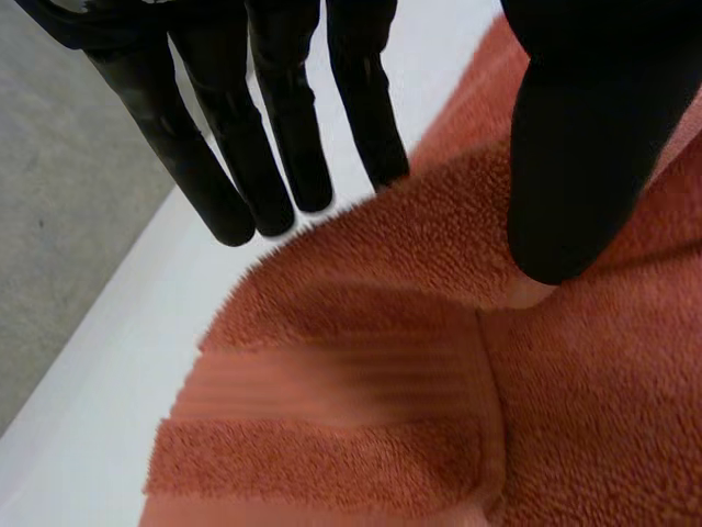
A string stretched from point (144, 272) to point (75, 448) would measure nineteen centimetres.
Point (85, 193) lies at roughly fifty-three centimetres from the camera.
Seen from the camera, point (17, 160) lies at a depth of forty-eight centimetres.
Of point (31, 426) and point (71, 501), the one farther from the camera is point (31, 426).
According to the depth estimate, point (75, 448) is thirty-four centimetres from the camera.
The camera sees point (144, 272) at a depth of forty-eight centimetres.
